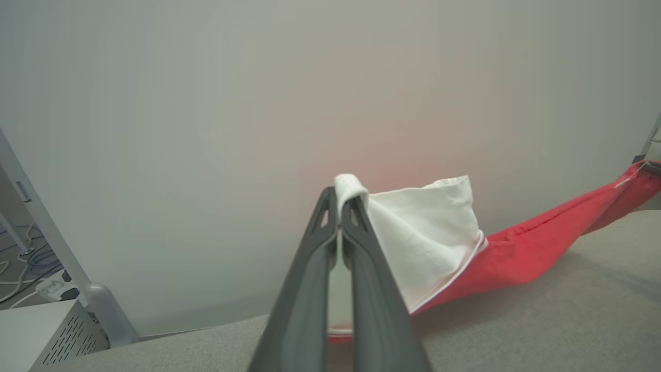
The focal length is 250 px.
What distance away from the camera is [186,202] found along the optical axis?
401 millimetres

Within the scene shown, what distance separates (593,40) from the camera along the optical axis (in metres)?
0.402

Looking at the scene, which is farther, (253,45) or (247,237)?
(247,237)

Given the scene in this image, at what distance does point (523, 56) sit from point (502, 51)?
0.042 metres

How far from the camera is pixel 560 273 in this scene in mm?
293

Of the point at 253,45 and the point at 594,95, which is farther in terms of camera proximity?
the point at 594,95

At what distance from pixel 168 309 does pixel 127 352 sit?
287mm

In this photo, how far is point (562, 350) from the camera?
0.670 ft

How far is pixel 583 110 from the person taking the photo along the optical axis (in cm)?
45.7

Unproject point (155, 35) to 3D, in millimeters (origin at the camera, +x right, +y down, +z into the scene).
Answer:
(-216, -174, 301)

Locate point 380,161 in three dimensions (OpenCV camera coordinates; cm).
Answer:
(8.6, -2.6, 42.7)

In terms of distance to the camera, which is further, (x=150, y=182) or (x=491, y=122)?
(x=491, y=122)

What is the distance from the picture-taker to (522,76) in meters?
0.408

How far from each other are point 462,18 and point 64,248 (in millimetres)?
729

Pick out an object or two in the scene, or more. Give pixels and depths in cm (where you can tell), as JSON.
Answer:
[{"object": "plain pale wall", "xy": [232, 103], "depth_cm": 35.0}, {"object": "slanted grey metal post", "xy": [58, 243], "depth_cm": 39.4}, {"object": "floor", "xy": [20, 268]}]

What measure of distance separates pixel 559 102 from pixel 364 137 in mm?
367

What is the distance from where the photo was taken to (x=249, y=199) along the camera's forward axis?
416 mm

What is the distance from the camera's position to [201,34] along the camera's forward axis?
30.9 centimetres
